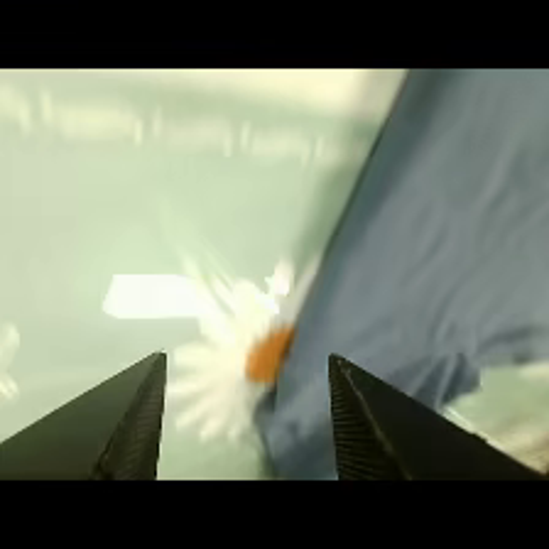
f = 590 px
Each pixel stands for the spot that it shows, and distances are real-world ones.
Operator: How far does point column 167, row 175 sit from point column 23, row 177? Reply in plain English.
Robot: approx 2.0 inches
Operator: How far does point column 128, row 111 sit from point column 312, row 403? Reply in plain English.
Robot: approx 8.3 inches
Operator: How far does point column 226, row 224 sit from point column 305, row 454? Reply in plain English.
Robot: approx 7.5 inches
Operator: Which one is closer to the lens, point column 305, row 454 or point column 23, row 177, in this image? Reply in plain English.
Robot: Pretty sure it's point column 23, row 177.
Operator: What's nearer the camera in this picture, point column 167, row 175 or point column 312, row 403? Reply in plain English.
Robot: Point column 167, row 175 sits closer.
